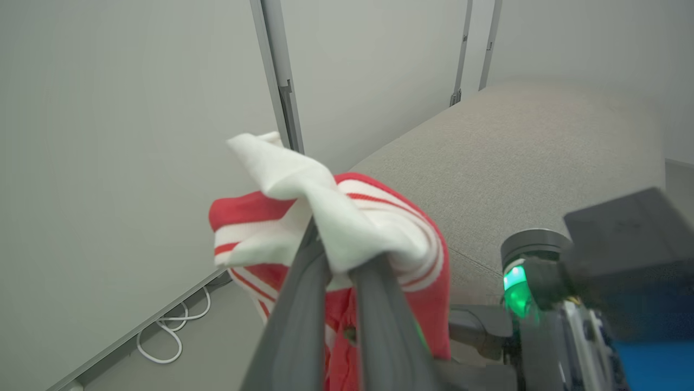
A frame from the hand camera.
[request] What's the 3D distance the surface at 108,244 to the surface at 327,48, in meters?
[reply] I get 0.699 m.
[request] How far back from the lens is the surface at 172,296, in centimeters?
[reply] Looks like 64.9 cm.
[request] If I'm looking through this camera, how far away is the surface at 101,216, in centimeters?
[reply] The surface at 101,216 sits about 48.5 cm away.
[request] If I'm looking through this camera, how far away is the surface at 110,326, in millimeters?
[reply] It's 559 mm away.
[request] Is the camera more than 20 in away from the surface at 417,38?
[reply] yep
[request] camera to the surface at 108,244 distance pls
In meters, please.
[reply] About 0.508 m from the camera.
